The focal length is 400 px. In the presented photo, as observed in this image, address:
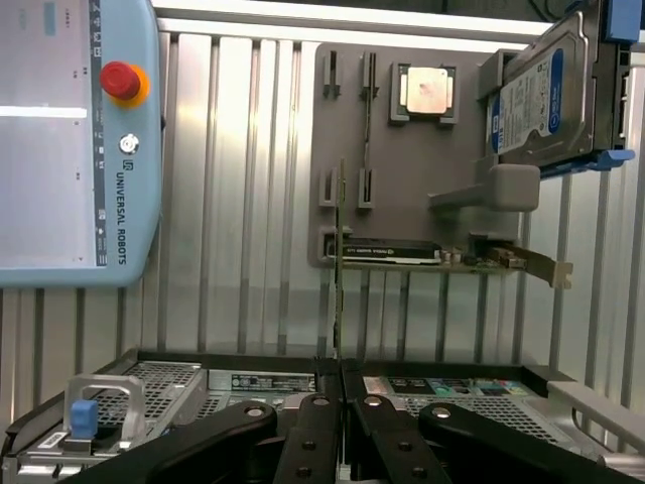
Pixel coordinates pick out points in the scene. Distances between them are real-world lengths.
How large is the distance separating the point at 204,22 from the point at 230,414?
15.53 inches

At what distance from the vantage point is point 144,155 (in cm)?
34.0

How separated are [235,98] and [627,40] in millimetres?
307

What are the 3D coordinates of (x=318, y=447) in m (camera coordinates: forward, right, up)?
(0.083, -0.001, -0.042)

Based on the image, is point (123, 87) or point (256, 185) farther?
point (256, 185)

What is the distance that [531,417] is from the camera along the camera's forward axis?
307 mm

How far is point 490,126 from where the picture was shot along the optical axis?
0.372 m

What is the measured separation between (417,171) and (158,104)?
0.245 metres

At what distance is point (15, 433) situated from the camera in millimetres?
226

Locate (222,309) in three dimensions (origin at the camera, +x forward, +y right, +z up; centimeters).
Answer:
(38.9, -9.8, -6.1)

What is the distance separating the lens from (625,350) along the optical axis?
407 mm

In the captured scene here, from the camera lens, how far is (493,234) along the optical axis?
36.0 centimetres

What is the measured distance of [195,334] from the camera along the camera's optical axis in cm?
38.9

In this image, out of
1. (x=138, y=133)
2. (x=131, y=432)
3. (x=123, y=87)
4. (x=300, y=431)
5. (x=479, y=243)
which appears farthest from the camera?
(x=479, y=243)

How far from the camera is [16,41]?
344mm

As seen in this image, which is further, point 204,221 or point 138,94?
point 204,221

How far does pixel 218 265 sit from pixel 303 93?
18.8cm

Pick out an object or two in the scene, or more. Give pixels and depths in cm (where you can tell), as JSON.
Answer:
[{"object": "ram", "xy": [340, 262]}, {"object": "teach pendant", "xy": [76, 141], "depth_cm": 34.6}]
